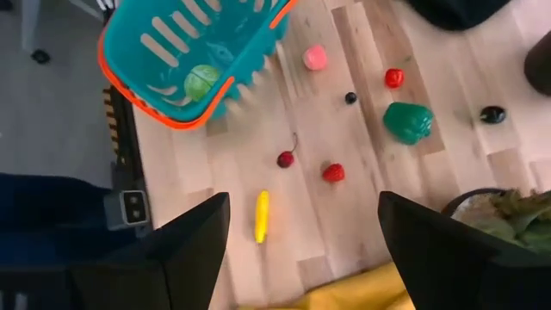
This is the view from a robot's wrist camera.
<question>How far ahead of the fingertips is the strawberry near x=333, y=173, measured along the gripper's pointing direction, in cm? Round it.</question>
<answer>About 23 cm.</answer>
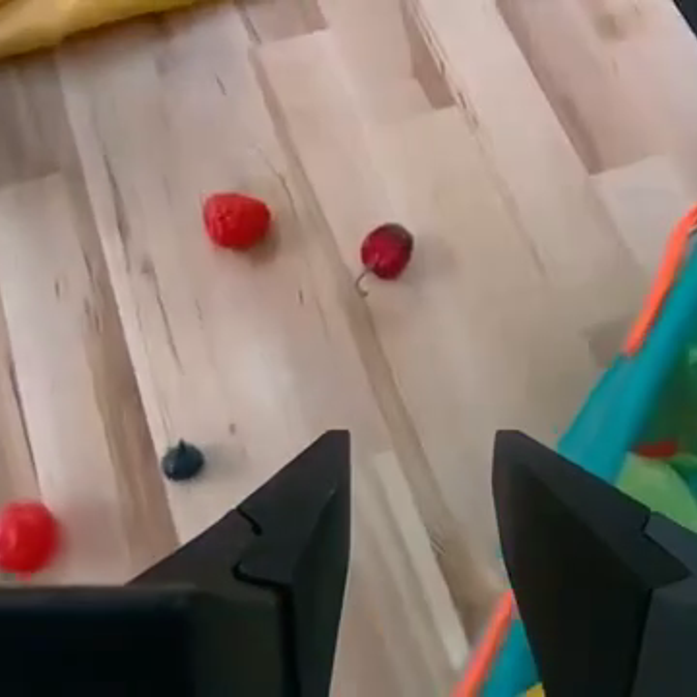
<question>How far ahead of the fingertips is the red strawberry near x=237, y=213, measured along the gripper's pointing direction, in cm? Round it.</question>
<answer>About 16 cm.</answer>
